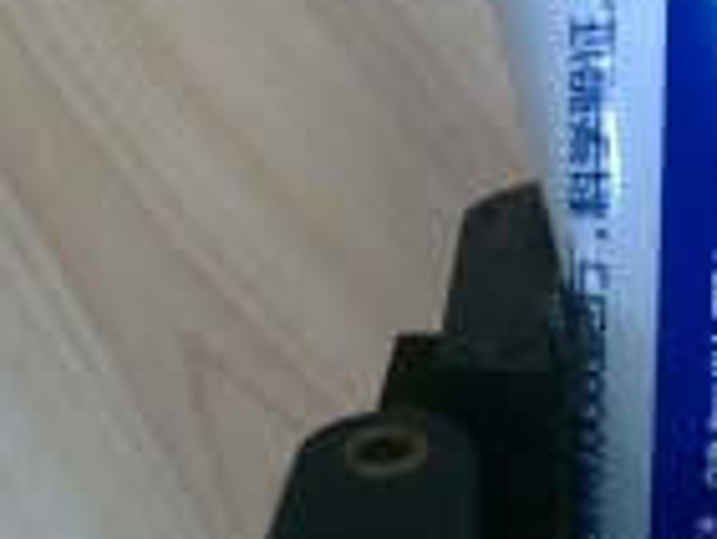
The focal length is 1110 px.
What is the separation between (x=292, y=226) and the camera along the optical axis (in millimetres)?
211

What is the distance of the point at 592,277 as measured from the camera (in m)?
0.08

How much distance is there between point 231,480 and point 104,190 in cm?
6.1

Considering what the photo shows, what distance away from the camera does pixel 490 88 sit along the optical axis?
0.674ft

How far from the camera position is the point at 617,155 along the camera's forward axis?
77 mm

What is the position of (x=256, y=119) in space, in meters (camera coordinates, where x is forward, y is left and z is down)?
(0.217, 0.018, -0.029)

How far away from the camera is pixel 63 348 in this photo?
218 millimetres

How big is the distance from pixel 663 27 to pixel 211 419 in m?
0.15

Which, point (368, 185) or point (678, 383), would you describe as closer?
point (678, 383)

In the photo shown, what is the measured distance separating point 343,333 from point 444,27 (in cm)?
6.1

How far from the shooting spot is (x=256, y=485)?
0.20m

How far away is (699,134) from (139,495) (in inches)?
6.08

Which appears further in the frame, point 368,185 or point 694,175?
point 368,185

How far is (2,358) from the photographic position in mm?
220

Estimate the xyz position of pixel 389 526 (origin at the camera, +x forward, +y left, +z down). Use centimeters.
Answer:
(6.6, -0.2, 1.5)

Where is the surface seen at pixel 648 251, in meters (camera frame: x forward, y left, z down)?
(0.078, -0.021, -0.001)

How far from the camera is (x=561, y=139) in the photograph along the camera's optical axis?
7.9cm

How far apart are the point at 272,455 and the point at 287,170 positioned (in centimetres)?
5.2

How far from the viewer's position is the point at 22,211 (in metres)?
0.23

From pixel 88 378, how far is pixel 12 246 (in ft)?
0.10
